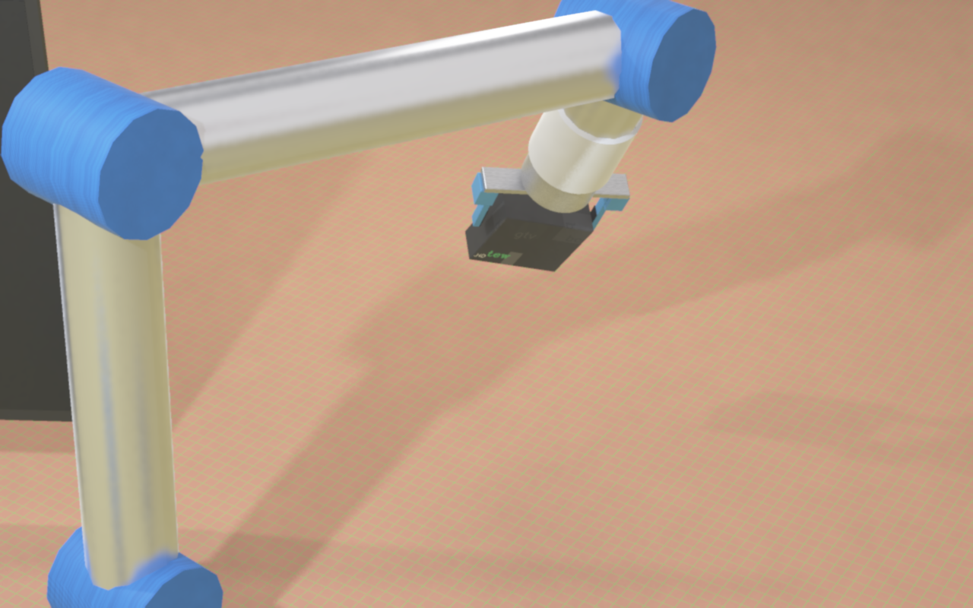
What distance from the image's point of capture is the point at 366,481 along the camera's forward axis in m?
1.675

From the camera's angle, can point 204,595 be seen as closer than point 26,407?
Yes

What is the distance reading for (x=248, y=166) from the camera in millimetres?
1247

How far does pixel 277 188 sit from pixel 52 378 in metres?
0.633

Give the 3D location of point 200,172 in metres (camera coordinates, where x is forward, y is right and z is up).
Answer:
(1.224, -0.183, 0.084)

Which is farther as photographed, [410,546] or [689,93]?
[410,546]

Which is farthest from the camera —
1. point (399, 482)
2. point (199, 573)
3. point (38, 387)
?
point (399, 482)

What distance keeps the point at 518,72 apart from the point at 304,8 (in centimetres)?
127.1

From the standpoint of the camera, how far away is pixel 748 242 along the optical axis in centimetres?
203.4

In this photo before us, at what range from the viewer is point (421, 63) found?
130.6 cm

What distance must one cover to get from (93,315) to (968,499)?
80.7 centimetres

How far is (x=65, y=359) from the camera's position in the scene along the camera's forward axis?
1.529 m

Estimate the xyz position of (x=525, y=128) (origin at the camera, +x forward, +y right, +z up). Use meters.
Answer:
(2.260, 0.046, 0.207)

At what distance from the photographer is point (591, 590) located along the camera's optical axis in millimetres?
1552

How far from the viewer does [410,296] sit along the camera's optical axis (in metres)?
1.938

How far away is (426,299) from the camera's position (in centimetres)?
193.3

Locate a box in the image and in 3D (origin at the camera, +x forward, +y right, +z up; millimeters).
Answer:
[527, 233], at (1616, 35, 59)

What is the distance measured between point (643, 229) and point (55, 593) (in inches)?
34.48
